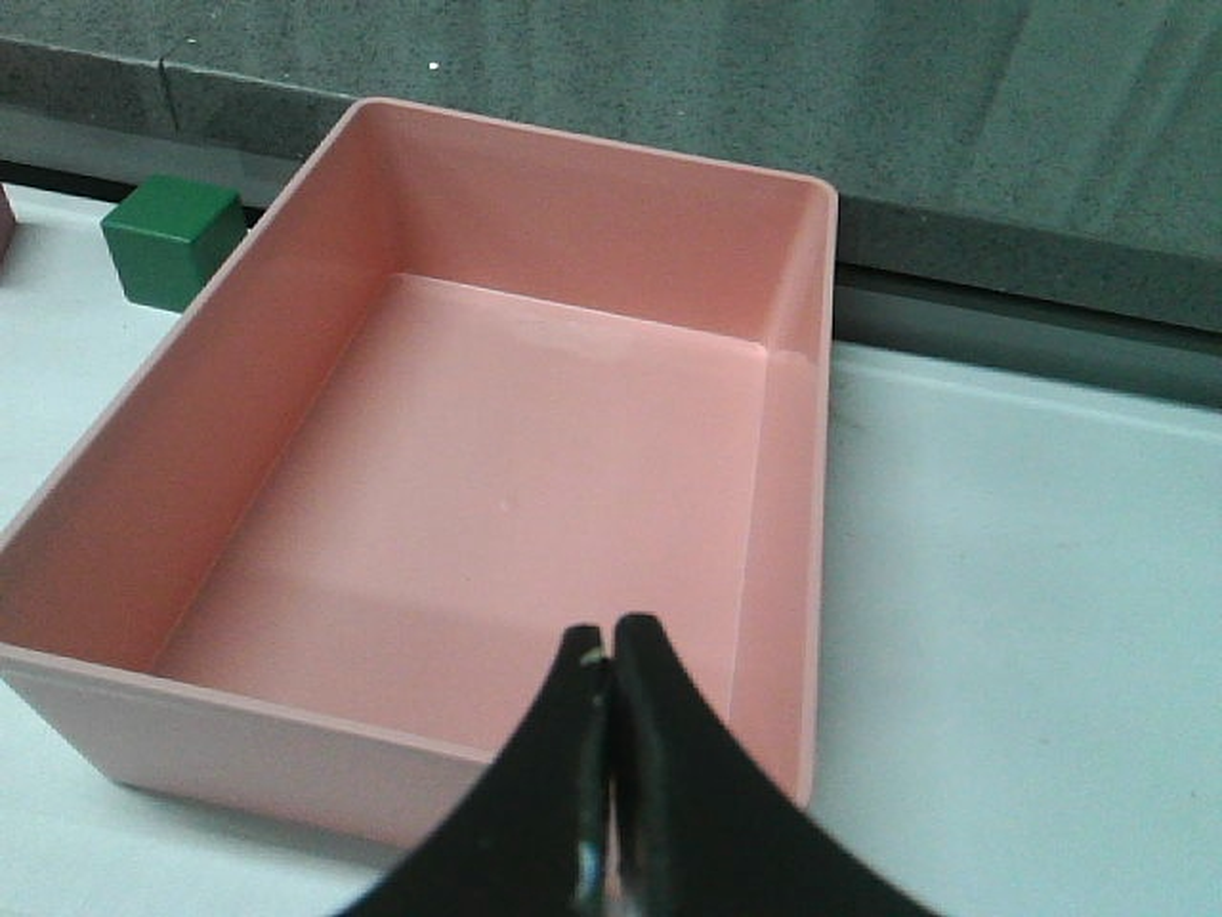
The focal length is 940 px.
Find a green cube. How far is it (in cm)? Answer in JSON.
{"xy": [176, 228], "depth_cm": 46.8}
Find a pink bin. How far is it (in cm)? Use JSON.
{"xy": [493, 396], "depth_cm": 47.5}
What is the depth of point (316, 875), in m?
0.314
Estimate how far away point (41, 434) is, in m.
0.429
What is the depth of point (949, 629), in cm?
41.1
